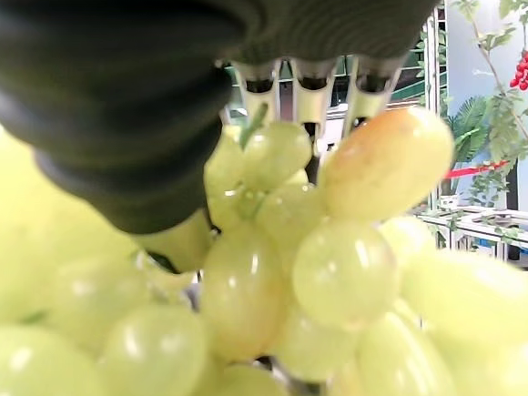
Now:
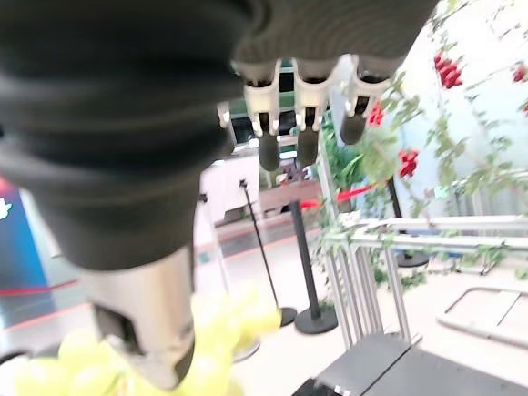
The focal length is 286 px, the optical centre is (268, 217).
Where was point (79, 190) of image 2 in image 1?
moved
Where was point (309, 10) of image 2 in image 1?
on the gripper
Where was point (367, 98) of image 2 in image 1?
moved
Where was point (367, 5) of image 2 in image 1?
on the gripper
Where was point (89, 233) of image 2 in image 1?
moved
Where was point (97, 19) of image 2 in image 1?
on the gripper
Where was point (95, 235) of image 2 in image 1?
moved
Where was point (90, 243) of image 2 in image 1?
moved
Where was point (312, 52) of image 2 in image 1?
on the gripper
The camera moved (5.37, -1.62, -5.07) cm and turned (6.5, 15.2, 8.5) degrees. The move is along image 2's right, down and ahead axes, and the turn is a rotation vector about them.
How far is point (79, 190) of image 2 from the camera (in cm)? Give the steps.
In image 1: it moved, so can't triangulate
Estimated depth ≈ 9.7 cm
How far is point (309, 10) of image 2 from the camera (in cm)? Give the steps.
In image 1: it moves with the camera, so can't triangulate
Estimated depth ≈ 6.5 cm
